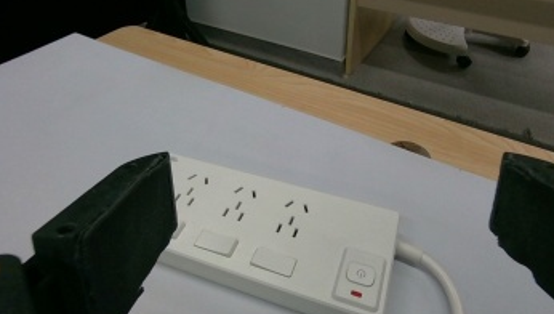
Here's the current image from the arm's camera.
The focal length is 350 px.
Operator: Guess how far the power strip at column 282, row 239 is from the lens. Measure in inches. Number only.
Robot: 10
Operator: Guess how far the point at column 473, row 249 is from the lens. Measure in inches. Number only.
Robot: 10
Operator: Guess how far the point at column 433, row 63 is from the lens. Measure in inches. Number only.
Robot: 64
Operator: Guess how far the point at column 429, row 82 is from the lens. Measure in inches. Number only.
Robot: 60
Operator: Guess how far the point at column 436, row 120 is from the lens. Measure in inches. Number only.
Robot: 16
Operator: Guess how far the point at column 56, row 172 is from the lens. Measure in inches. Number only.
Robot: 14
